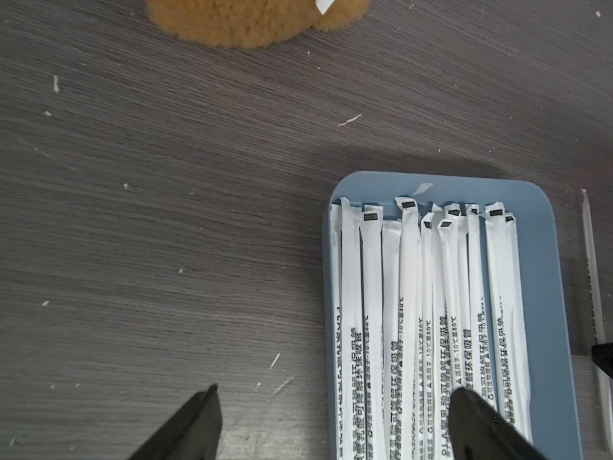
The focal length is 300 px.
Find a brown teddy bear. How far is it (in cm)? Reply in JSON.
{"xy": [215, 13], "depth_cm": 17.9}
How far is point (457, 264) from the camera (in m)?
0.24
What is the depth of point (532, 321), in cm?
24.9
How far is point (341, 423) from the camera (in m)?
0.20
